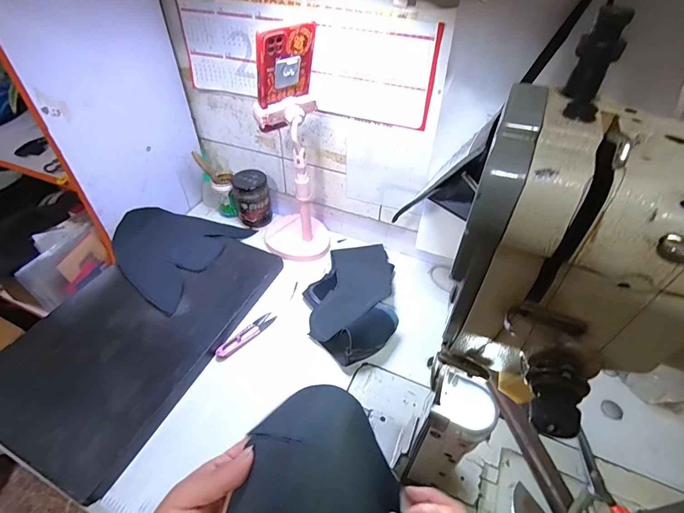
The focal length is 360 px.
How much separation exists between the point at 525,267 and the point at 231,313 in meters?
0.484

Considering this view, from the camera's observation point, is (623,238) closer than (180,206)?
Yes

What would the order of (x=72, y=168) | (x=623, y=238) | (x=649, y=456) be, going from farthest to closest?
(x=72, y=168) > (x=649, y=456) > (x=623, y=238)

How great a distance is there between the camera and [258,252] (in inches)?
25.49

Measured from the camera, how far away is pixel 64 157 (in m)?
0.512

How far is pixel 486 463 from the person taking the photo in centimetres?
43.2

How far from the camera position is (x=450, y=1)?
313 mm

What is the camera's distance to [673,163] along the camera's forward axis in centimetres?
12.2

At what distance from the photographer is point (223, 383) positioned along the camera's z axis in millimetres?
505

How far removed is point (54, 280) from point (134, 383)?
25.5 centimetres

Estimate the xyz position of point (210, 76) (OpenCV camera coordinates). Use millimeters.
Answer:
(-230, -314, 634)

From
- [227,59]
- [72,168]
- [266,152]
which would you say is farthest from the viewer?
[266,152]

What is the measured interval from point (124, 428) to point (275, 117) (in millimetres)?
443

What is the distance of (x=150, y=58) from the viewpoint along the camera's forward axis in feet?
1.886

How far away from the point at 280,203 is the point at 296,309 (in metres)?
0.269

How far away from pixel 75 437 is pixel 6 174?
97.7 cm

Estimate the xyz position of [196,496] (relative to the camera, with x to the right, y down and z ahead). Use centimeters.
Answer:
(-9.9, 16.4, 24.7)

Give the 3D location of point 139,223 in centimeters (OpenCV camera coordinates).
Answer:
(-36.5, -5.9, 65.5)

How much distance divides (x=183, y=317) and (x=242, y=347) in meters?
0.101

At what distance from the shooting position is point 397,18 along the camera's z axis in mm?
459

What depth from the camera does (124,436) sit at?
424 mm

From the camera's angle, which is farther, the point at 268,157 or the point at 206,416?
the point at 268,157

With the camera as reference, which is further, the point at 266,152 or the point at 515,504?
the point at 266,152
